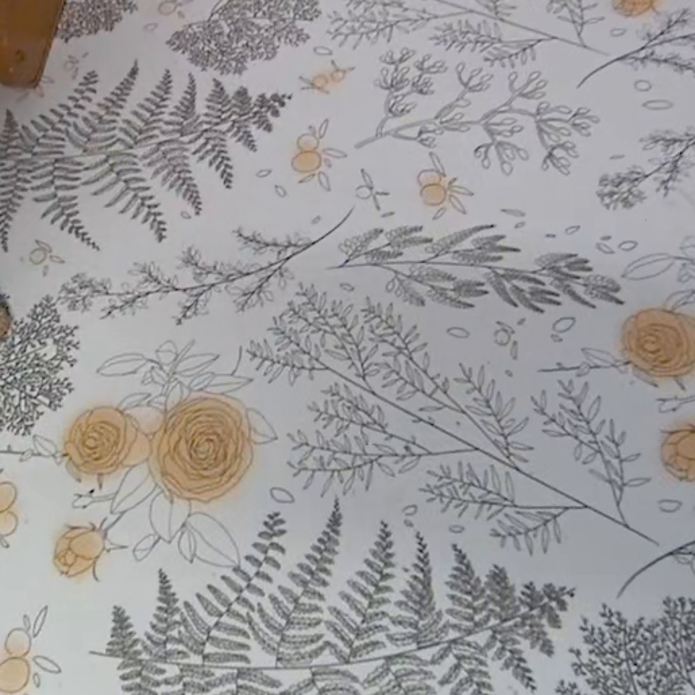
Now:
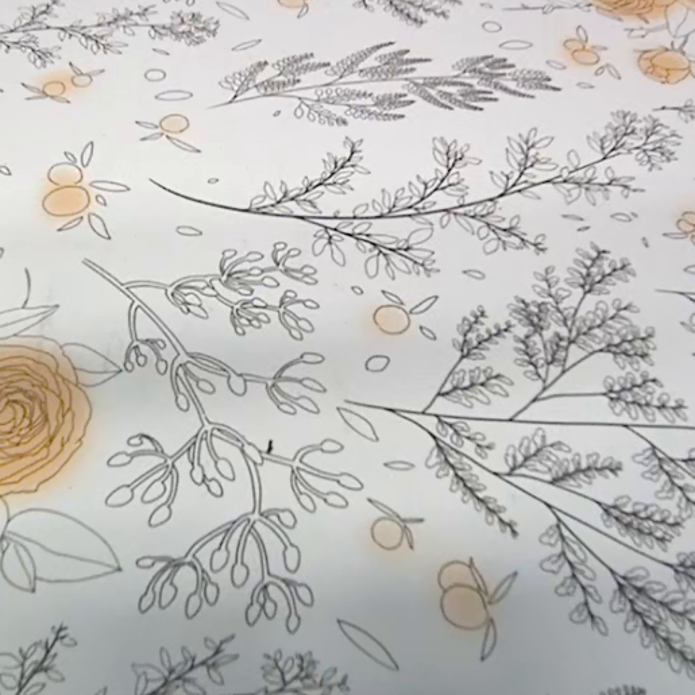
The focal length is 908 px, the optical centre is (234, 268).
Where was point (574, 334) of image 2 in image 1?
out of view
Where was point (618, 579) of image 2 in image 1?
out of view
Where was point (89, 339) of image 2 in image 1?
out of view
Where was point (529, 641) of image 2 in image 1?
out of view
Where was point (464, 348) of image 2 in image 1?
out of view
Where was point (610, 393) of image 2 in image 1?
out of view
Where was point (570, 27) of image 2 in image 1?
out of view
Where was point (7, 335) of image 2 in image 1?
out of view
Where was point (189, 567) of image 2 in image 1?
out of view
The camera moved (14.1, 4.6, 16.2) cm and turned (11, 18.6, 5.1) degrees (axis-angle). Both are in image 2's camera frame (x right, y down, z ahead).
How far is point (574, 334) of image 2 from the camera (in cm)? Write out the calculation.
Same point in image 1: out of view, so can't triangulate
Estimated depth ≈ 22.8 cm
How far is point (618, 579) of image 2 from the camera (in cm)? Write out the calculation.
Same point in image 1: out of view, so can't triangulate
Estimated depth ≈ 18.7 cm
